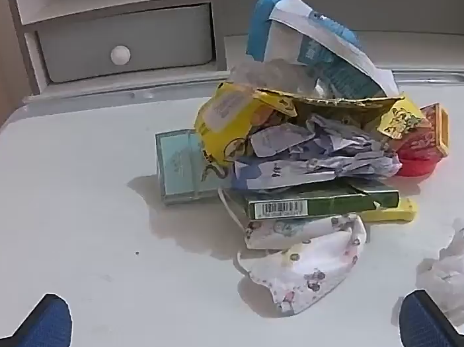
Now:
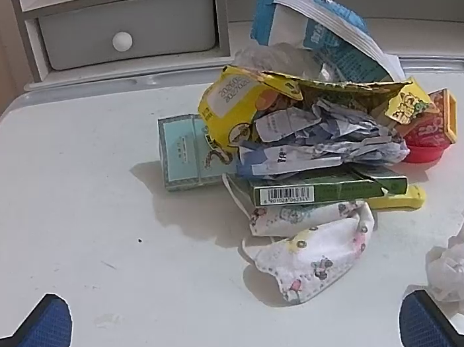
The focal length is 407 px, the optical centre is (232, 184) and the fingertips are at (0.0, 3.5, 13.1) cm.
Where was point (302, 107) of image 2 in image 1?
[296, 122]
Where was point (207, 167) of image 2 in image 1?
[203, 181]
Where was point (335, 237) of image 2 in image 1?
[328, 250]
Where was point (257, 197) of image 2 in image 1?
[252, 211]
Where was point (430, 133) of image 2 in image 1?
[422, 147]
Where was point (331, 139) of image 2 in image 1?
[324, 154]
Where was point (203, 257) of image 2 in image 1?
[199, 269]
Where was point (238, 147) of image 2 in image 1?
[234, 162]
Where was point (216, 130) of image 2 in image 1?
[212, 145]
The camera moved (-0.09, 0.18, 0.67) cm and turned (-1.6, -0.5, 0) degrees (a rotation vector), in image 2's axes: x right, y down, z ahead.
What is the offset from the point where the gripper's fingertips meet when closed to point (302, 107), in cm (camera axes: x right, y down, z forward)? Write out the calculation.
Match in image 1: (296, 122)
Lens distortion: small
Corrected for the turn = (296, 122) rotated by (1.6, 0.5, 0) degrees = (300, 110)
Parallax in y = 110 - 107 = 3 px, too small to triangulate
Depth ≈ 27.2 cm
Right of the camera ≈ 4.8 cm
Down from the camera ≈ -5.3 cm
Offset = (right, down, depth) - fingertips = (4.8, -5.3, 27.2) - (0.0, 3.5, 13.1) = (4.8, -8.8, 14.1) cm
Between the fingers? no
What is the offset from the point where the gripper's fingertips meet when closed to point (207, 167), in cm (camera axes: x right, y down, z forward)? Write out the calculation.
Match in image 1: (203, 181)
Lens distortion: small
Corrected for the turn = (203, 181) rotated by (1.6, 0.5, 0) degrees = (207, 170)
Parallax in y = 170 - 167 = 3 px, too small to triangulate
Depth ≈ 29.4 cm
Right of the camera = (x - centre x) × depth / focal length = (207 - 232) × 29.4 / 407 = -1.8 cm
Down from the camera = (y - centre y) × depth / focal length = (167 - 184) × 29.4 / 407 = -1.2 cm
Offset = (right, down, depth) - fingertips = (-1.8, -1.2, 29.4) - (0.0, 3.5, 13.1) = (-1.8, -4.7, 16.3) cm
Between the fingers? no
